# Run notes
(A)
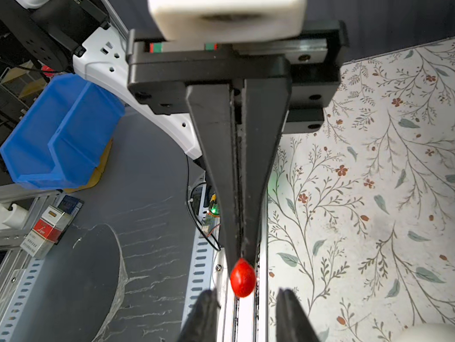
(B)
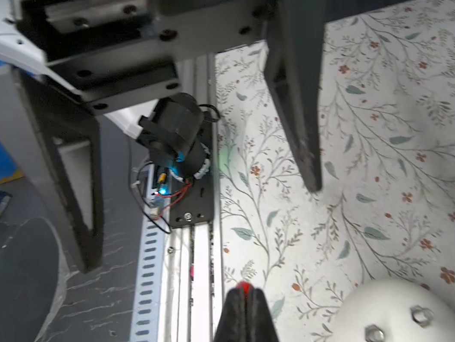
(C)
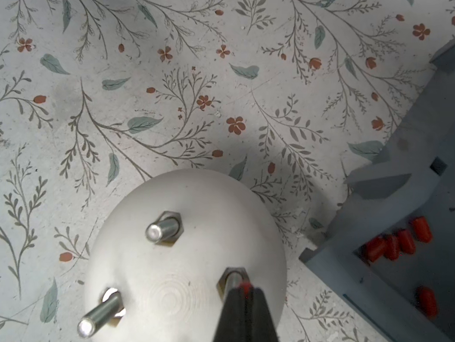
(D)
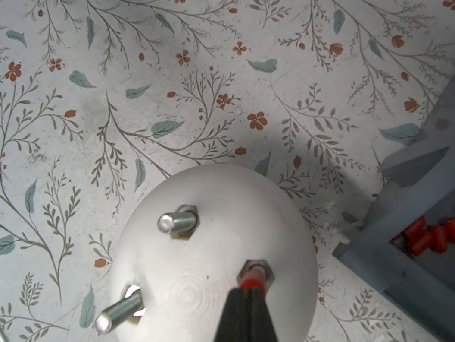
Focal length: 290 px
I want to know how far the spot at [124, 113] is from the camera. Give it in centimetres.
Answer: roughly 27.6 centimetres
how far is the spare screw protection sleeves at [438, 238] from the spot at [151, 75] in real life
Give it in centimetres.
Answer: roughly 27.1 centimetres
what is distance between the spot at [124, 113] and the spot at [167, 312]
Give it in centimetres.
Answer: roughly 19.3 centimetres
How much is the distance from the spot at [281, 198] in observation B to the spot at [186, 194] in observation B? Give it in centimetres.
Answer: roughly 15.2 centimetres
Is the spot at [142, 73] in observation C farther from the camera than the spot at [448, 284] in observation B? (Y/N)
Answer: N
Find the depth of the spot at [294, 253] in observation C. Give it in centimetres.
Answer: roughly 24.8 centimetres
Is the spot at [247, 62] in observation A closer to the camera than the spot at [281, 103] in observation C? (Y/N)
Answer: Y
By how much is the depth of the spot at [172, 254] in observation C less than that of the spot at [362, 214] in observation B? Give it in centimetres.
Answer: 25.0 centimetres
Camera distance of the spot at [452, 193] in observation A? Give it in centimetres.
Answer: roughly 38.7 centimetres
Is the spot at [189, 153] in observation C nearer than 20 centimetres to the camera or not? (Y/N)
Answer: N
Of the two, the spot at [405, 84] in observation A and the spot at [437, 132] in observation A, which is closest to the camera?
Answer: the spot at [437, 132] in observation A
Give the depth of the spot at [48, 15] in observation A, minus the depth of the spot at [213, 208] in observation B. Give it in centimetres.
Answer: -14.3 centimetres
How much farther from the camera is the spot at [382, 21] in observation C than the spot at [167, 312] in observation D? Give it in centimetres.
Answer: 12.9 centimetres
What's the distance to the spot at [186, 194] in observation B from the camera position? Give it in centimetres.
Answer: roughly 47.5 centimetres
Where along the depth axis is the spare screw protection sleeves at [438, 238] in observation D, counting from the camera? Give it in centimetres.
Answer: roughly 20.5 centimetres
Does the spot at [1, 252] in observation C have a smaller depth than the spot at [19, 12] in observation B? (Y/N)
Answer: N
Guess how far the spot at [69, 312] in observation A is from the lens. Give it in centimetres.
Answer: roughly 55.0 centimetres
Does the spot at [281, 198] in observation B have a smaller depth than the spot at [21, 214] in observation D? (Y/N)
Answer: N
